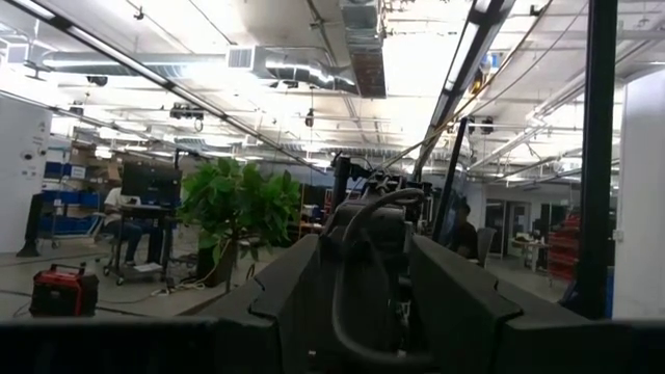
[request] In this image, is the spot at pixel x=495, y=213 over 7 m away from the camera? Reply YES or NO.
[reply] NO.
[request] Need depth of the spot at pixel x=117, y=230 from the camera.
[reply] Depth: 4.24 m.
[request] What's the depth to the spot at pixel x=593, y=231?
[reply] Somewhere near 0.60 m.
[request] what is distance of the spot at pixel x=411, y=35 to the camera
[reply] It's about 3.16 m away.
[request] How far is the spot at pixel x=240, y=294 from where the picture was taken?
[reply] Somewhere near 0.07 m.
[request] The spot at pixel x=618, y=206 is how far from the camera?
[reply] Around 3.53 m.
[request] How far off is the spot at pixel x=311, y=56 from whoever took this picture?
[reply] That's 3.76 m.
